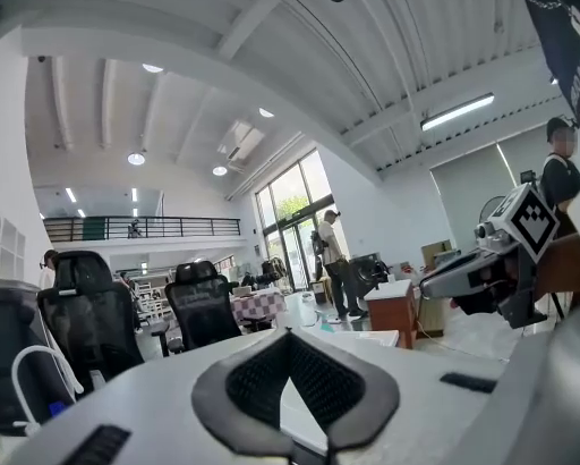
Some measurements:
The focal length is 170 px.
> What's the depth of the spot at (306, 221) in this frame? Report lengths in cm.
approximately 562.6 centimetres
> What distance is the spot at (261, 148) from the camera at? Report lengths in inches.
approximately 229.3 inches
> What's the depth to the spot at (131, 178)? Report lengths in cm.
approximately 465.6 centimetres
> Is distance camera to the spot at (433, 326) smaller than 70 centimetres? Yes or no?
no
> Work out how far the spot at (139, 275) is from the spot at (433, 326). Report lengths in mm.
approximately 7375 millimetres
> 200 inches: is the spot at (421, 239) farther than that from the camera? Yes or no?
no
